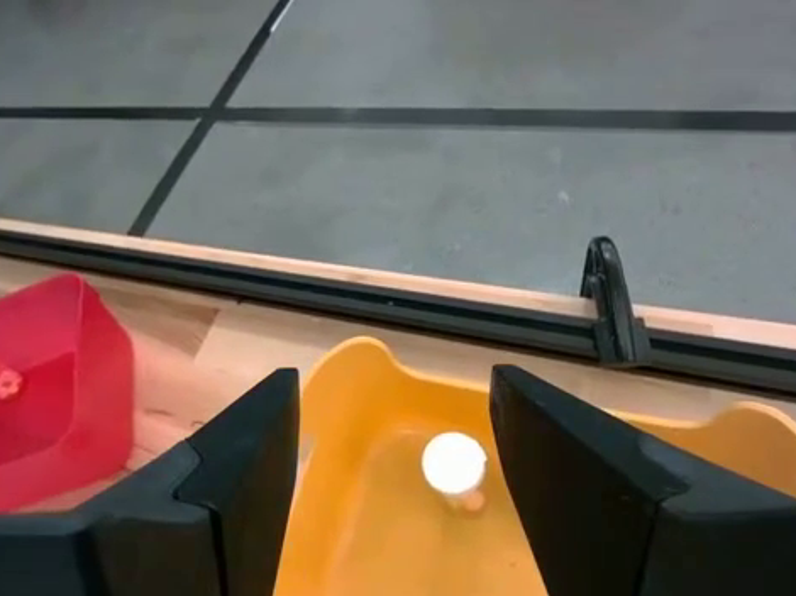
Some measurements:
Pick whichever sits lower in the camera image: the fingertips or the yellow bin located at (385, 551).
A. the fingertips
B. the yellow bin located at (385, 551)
B.
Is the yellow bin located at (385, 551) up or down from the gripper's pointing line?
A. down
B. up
A.
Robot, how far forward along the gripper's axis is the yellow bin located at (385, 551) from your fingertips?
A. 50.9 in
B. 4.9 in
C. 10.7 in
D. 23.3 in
B.
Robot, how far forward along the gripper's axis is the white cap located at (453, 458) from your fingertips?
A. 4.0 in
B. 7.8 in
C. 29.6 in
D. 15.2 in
A.
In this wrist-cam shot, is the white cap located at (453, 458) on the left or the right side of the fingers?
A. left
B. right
B.
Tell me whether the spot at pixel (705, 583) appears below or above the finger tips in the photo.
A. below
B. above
A.
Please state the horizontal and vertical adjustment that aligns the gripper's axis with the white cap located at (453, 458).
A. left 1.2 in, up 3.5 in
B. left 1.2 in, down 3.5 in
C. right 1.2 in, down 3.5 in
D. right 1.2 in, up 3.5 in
C.
